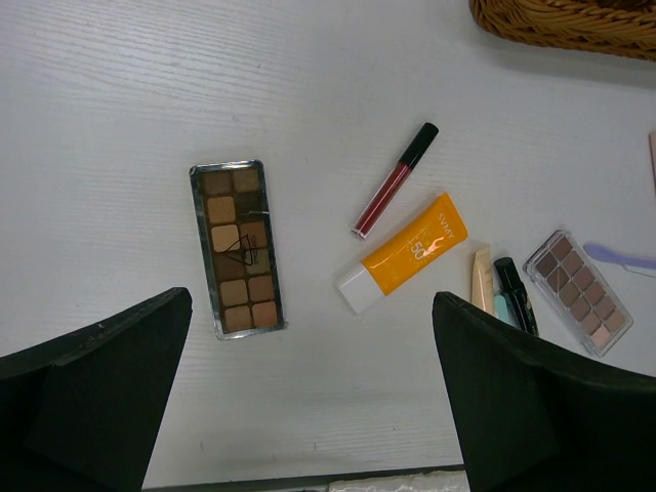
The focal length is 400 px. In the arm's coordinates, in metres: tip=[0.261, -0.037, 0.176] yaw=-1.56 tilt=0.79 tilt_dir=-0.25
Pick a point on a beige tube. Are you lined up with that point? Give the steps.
Beige tube: at (482, 276)
Where the gripper would land, going straight down: (264, 249)
Error right in the image ~ 0.180 m
Error up in the image ~ -0.025 m
Image right, in the arm's axes = (cos(yaw), sin(yaw)) = (cos(-1.56), sin(-1.56)) = (0.011, -1.000)
Image up, in the arm's axes = (-sin(yaw), cos(yaw)) = (1.000, 0.011)
Move = error right * image right + error up * image up = 0.180 * (0.011, -1.000) + (-0.025) * (1.000, 0.011) = (-0.023, -0.180) m
New position = tip + move = (0.261, -0.037) + (-0.023, -0.180) = (0.238, -0.217) m
Distance to move = sqrt((-0.023)**2 + (-0.180)**2) = 0.181 m
Lined up (within 0.02 m)? 0.181 >= 0.02, so no
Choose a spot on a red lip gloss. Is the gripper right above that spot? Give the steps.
Red lip gloss: at (408, 161)
Where the gripper would land, going straight down: (264, 249)
Error right in the image ~ 0.110 m
Error up in the image ~ 0.068 m
Image right, in the arm's axes = (cos(yaw), sin(yaw)) = (cos(-1.56), sin(-1.56)) = (0.011, -1.000)
Image up, in the arm's axes = (-sin(yaw), cos(yaw)) = (1.000, 0.011)
Move = error right * image right + error up * image up = 0.110 * (0.011, -1.000) + 0.068 * (1.000, 0.011) = (0.069, -0.109) m
New position = tip + move = (0.261, -0.037) + (0.069, -0.109) = (0.330, -0.146) m
Distance to move = sqrt(0.069**2 + (-0.109)**2) = 0.129 m
Lined up (within 0.02 m)? 0.129 >= 0.02, so no
